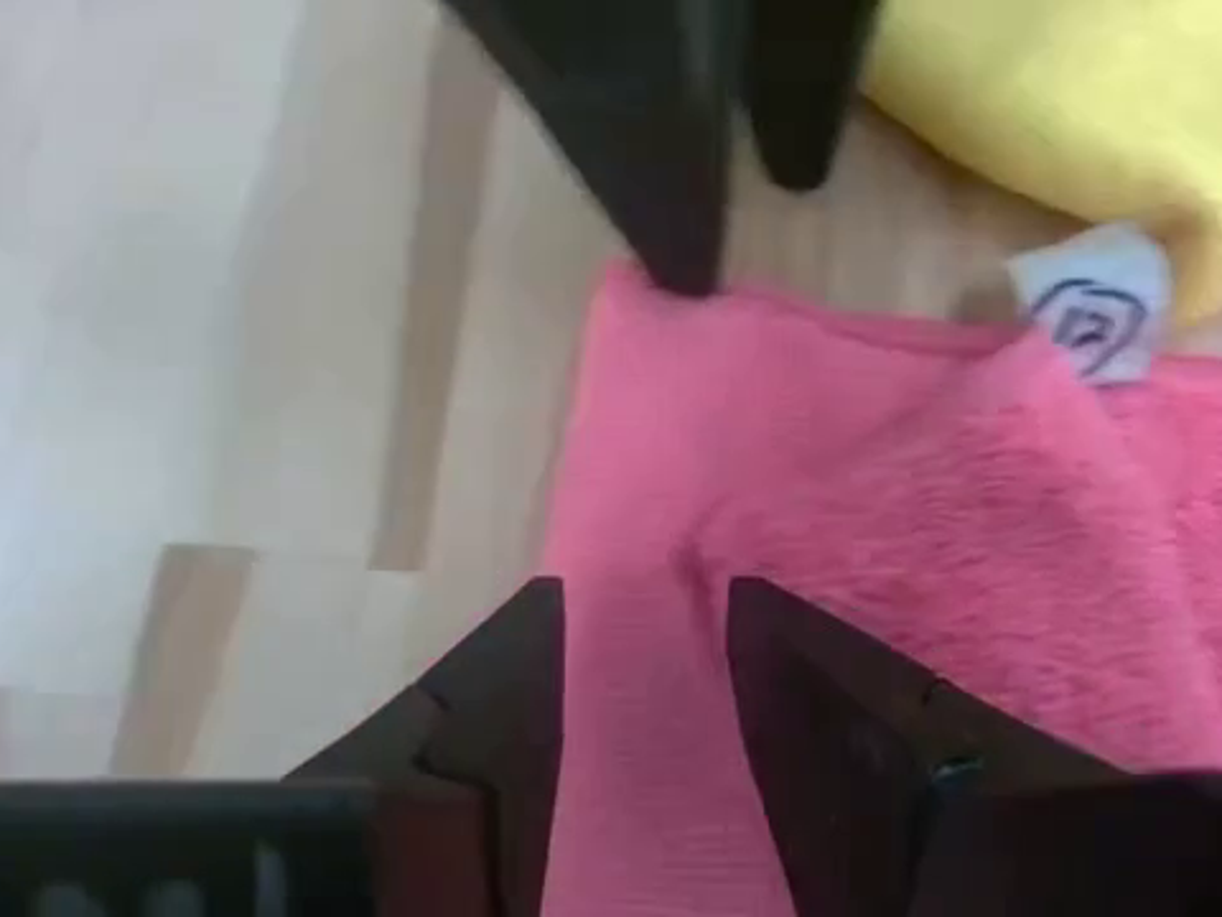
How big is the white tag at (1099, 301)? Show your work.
Physical size ≈ 2.5 cm
Edges: (1077, 237), (1128, 381)
Size in the image = √((1128 − 1077)² + (381 − 237)²) = 153 px
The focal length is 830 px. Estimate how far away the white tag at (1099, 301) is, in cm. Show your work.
Distance = focal length × physical size ÷ size in the image = 830 × 2.5 ÷ 153 = 13.6 cm
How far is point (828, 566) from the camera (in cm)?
12.4
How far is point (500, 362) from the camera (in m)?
0.146
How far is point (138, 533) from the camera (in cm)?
13.8
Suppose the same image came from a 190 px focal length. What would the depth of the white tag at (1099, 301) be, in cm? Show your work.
Distance = focal length × physical size ÷ size in the image = 190 × 2.5 ÷ 153 = 3.1 cm
